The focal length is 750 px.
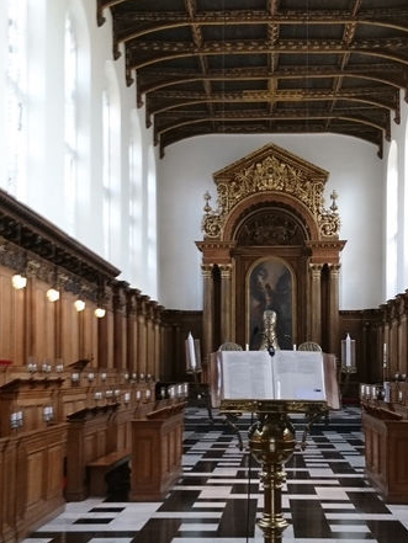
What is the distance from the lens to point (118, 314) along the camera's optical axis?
20.8 m

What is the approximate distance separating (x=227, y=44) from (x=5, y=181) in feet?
36.5

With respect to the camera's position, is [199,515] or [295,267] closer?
[199,515]

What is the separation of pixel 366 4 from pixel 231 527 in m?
16.3

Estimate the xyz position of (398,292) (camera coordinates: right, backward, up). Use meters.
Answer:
(6.49, -24.73, -0.70)

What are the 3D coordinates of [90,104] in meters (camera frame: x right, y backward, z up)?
(-2.59, -17.95, 3.83)

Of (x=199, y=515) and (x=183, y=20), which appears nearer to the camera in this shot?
(x=199, y=515)

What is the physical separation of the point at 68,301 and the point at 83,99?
4.77m

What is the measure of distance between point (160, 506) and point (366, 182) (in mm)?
21659

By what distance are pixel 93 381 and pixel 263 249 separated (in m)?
12.5

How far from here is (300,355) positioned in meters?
4.32

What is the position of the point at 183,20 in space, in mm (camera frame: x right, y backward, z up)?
(-522, -20557, 6562)

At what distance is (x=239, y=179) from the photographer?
27.4m

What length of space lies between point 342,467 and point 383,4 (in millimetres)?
12982

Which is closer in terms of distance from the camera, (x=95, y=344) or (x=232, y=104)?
(x=95, y=344)

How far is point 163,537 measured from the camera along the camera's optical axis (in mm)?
7382

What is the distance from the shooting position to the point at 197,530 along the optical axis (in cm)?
770

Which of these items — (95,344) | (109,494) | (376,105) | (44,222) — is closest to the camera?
(109,494)

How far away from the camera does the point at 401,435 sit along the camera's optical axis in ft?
30.3

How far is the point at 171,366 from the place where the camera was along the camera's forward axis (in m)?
28.6

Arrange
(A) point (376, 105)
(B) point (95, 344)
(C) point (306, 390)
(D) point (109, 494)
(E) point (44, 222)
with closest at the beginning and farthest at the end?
1. (C) point (306, 390)
2. (D) point (109, 494)
3. (E) point (44, 222)
4. (B) point (95, 344)
5. (A) point (376, 105)

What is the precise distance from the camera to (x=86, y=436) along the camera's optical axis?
10159 mm

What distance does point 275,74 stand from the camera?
23735mm
